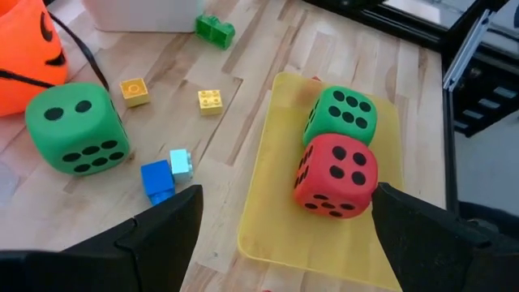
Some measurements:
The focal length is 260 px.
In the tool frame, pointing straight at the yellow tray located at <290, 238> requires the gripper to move down.
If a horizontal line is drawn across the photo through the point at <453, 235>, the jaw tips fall above it.
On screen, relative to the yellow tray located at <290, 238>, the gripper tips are higher.
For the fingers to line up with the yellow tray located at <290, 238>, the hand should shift 1 in right.
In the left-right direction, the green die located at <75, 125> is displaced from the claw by 8 in left.
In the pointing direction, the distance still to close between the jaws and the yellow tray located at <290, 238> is 7 in.
